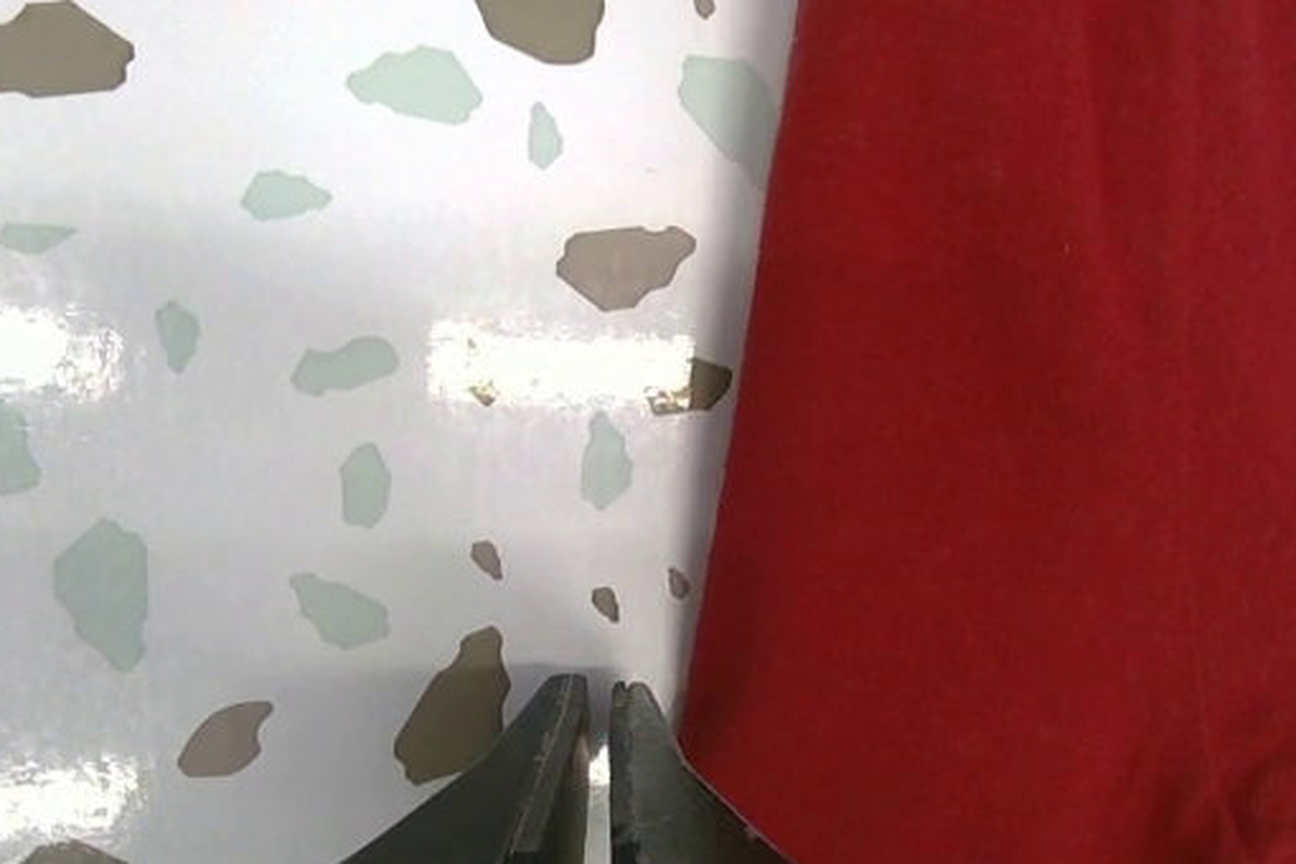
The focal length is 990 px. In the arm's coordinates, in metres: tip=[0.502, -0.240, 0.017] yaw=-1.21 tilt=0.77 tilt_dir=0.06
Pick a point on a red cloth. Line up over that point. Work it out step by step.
Red cloth: pixel (1078, 598)
Where the gripper would land: (597, 700)
Gap right in the picture ~ 0.081 m
Gap up in the picture ~ 0.012 m
Picture right, in the arm's axes = (cos(yaw), sin(yaw)) = (cos(-1.21), sin(-1.21)) = (0.353, -0.936)
Picture up, in the arm's axes = (-sin(yaw), cos(yaw)) = (0.936, 0.353)
Move = gap right * picture right + gap up * picture up = 0.081 * (0.353, -0.936) + 0.012 * (0.936, 0.353) = (0.040, -0.072) m
Target = tip + move = (0.502, -0.240) + (0.040, -0.072) = (0.542, -0.312) m
Length of the move = sqrt(0.040**2 + (-0.072)**2) = 0.082 m
Lined up before the move (within 0.02 m)? 0.082 >= 0.02, so no
